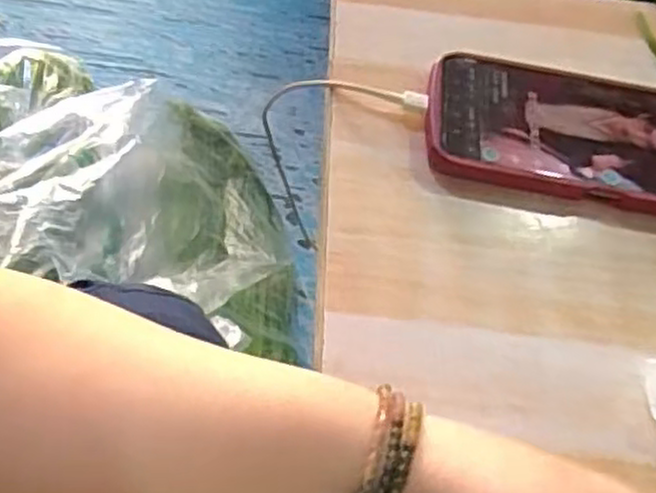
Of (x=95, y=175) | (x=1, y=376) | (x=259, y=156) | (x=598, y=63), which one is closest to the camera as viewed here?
(x=1, y=376)

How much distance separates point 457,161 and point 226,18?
736 millimetres

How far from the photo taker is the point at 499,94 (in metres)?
0.42

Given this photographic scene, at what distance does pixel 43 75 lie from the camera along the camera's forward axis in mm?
799

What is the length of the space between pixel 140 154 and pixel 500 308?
472 mm

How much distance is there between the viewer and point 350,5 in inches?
17.50

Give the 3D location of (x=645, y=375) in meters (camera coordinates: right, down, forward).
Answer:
(0.144, 0.058, 0.375)

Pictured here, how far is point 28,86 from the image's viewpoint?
0.78m

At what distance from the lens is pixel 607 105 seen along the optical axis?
429 mm

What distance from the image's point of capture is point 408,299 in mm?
374

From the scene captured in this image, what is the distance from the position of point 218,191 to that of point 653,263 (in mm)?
544

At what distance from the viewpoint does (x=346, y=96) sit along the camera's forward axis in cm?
41.6

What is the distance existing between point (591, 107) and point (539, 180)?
5.5 cm

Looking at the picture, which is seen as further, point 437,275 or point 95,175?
point 95,175

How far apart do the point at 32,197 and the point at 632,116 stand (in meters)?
0.49

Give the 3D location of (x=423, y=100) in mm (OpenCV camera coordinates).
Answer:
(51, -80, 412)

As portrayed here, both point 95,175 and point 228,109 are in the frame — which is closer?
point 95,175

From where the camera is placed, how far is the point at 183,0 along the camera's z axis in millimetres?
1043

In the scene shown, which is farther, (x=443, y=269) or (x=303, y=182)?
(x=303, y=182)

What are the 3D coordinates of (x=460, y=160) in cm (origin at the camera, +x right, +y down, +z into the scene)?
(6.7, -4.5, 39.9)

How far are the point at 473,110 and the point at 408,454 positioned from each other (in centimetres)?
21.6

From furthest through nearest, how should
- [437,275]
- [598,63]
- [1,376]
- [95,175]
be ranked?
[95,175] → [598,63] → [437,275] → [1,376]

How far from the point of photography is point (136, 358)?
0.27 m
